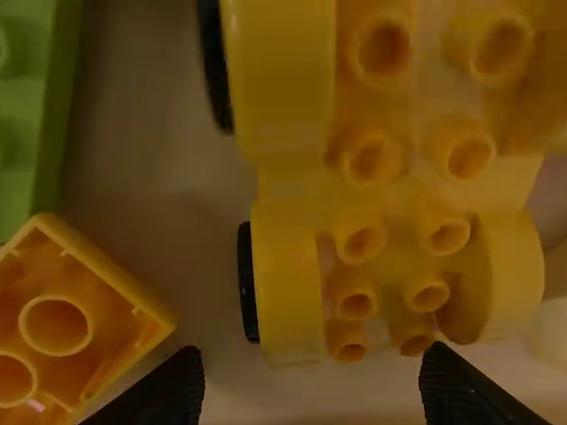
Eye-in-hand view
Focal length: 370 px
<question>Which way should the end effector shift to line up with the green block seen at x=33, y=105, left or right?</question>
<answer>left</answer>
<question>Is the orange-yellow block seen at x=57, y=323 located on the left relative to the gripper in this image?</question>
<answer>yes</answer>
